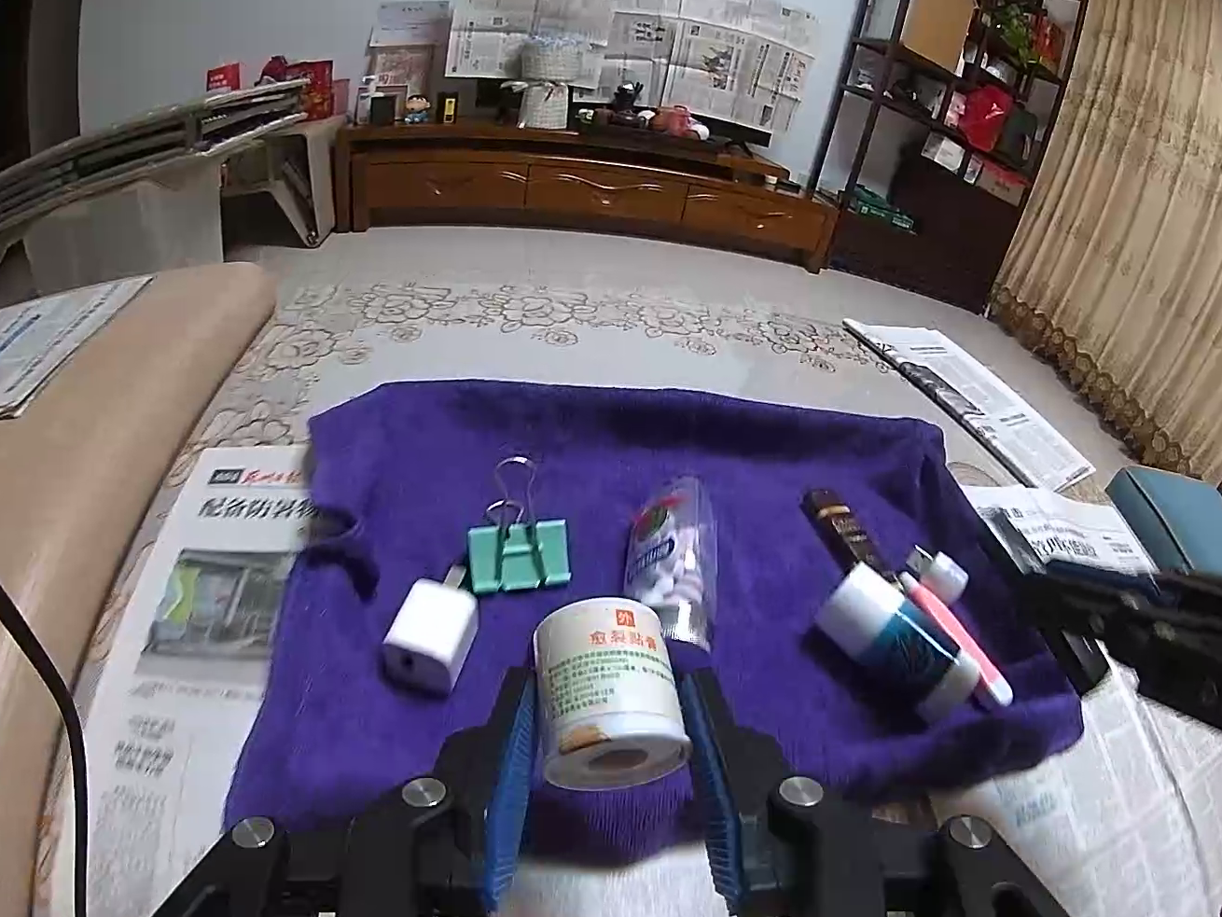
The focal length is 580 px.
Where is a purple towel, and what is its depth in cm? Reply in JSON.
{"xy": [403, 460], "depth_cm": 26.0}
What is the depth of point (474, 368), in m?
0.363
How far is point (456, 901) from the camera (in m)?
0.064
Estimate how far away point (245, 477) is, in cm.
26.4
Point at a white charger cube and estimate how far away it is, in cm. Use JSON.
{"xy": [429, 641], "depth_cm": 18.7}
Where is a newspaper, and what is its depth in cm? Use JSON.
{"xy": [993, 413], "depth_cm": 47.1}
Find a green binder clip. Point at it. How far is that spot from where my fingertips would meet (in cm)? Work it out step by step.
Where the fingertips would meet: at (608, 688), depth: about 13.1 cm
Green binder clip: at (517, 552), depth: about 23.5 cm
Ahead = object depth - fingertip depth = 23.5 - 13.1 = 10.4 cm
Right of the fingertips: about -3.8 cm
Down from the fingertips: about -2.9 cm
Total distance = sqrt(ahead^2 + right^2 + down^2) = sqrt(10.4^2 + (-3.8)^2 + (-2.9)^2) = 11.4 cm
